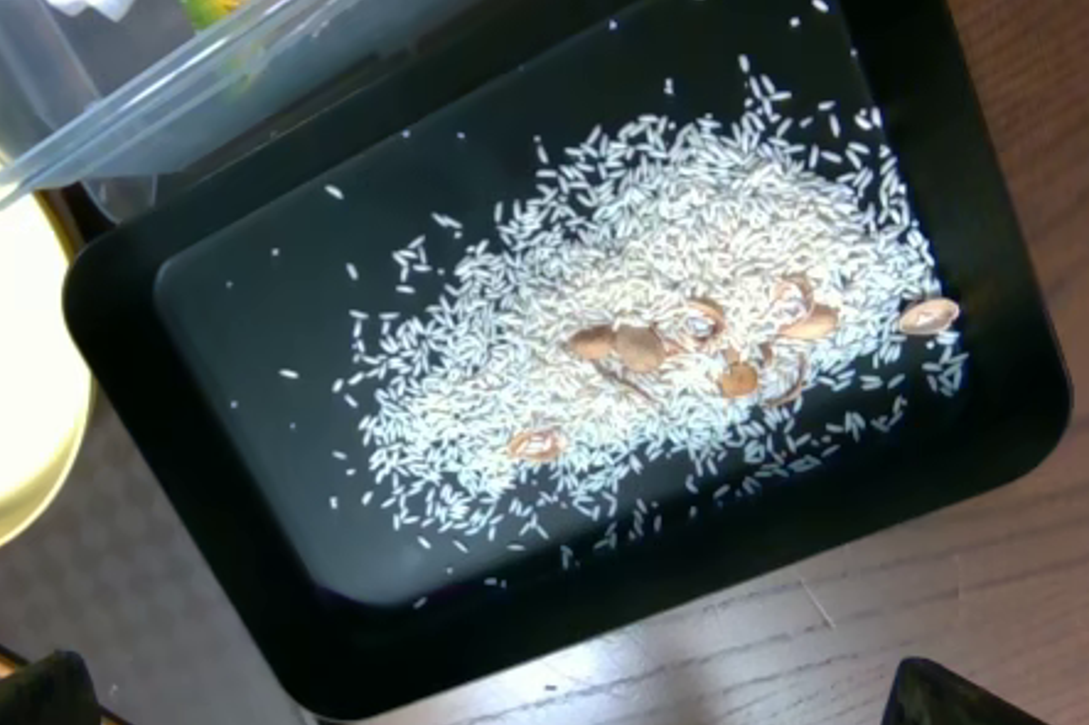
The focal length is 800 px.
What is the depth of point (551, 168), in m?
0.262
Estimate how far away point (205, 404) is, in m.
0.297
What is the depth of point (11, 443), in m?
0.311
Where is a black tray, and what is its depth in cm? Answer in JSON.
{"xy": [200, 313], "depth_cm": 29.0}
